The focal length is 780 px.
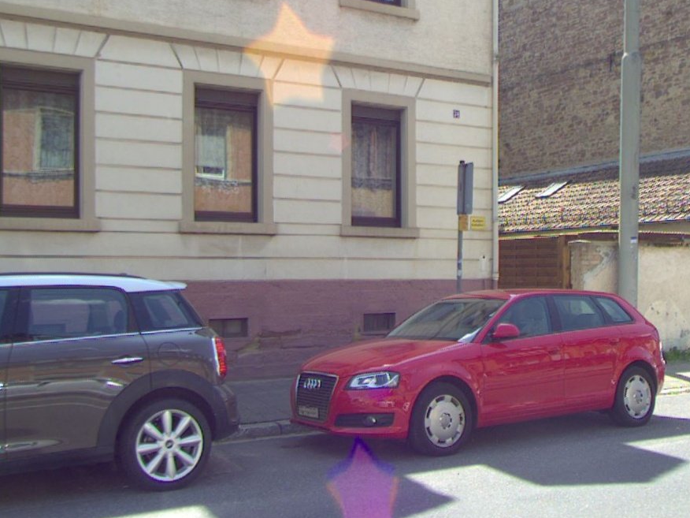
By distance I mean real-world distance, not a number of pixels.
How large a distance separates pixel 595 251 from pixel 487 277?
2.43m

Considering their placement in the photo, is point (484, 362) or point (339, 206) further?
point (339, 206)

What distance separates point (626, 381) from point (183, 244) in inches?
225

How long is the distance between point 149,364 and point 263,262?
205 inches

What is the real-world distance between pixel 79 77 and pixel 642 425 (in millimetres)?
7678

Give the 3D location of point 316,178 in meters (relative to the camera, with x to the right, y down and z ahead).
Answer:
(-0.41, -1.11, 11.16)

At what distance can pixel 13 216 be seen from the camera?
9.50 metres

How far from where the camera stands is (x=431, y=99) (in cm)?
1214

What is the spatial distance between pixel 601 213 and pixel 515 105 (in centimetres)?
843

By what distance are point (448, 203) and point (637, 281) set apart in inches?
172

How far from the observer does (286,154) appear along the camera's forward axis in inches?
433

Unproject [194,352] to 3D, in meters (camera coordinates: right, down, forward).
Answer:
(-1.14, 0.68, 5.90)

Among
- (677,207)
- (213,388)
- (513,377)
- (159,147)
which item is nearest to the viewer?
(213,388)

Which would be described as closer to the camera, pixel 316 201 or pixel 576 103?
pixel 316 201

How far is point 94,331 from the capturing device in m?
6.89

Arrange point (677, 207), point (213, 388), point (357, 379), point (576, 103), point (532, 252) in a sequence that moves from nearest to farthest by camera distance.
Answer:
point (213, 388) < point (357, 379) < point (532, 252) < point (677, 207) < point (576, 103)

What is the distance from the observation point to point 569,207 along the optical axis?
21.2 meters

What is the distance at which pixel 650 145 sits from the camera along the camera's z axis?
22003 mm

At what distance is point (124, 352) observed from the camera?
18.8 ft

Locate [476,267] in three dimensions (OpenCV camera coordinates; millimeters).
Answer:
(2141, 133, 12503)

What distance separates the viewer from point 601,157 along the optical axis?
927 inches

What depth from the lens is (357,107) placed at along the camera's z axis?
1155 cm

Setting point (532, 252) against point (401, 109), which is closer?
point (401, 109)
